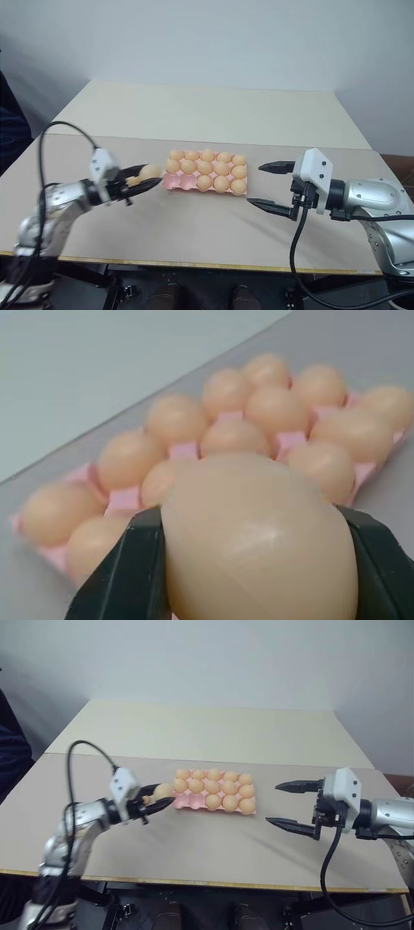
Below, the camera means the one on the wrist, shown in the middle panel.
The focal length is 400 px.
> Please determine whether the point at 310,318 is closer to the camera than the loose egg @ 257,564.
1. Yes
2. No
2
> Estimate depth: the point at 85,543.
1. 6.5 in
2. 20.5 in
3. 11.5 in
1
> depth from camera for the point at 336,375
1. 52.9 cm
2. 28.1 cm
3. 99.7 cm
2
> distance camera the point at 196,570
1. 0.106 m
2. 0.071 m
2
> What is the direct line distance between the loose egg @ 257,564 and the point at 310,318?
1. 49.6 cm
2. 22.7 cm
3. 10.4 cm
1
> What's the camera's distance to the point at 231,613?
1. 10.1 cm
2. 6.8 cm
2
